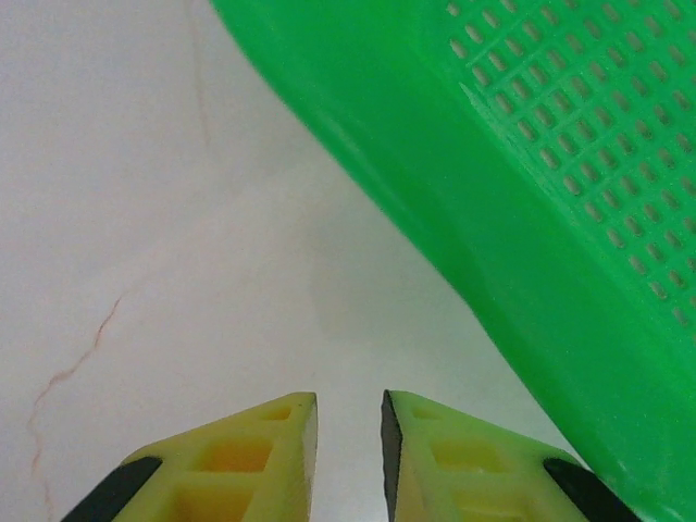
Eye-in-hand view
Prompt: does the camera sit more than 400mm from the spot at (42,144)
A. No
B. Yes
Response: A

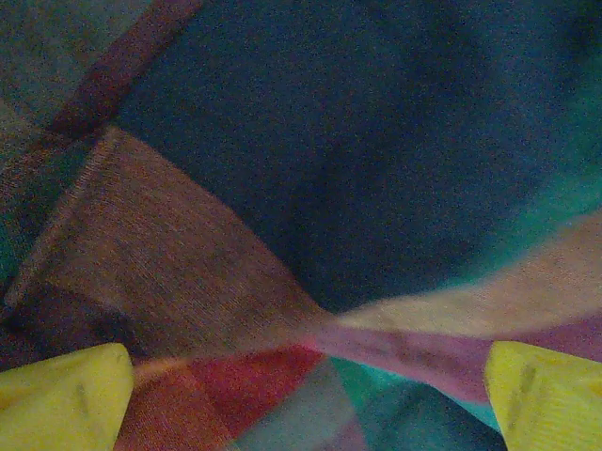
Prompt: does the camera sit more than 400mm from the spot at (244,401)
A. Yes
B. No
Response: B

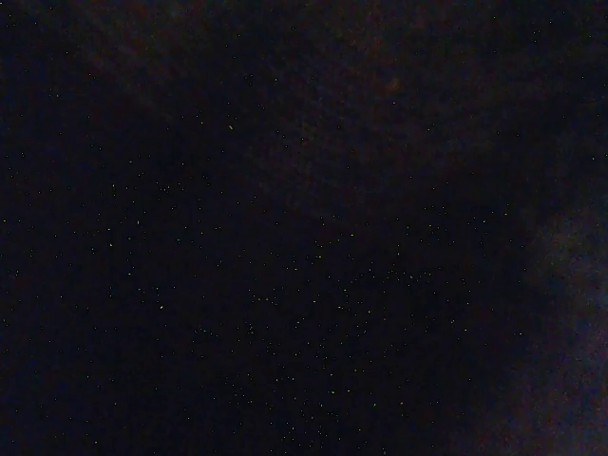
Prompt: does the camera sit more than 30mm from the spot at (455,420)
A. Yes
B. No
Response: A

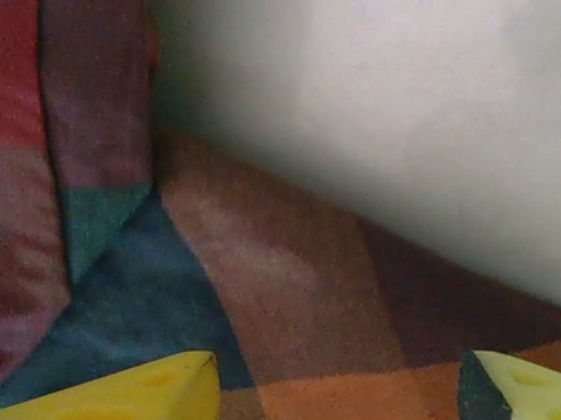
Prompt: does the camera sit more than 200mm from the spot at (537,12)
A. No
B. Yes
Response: A

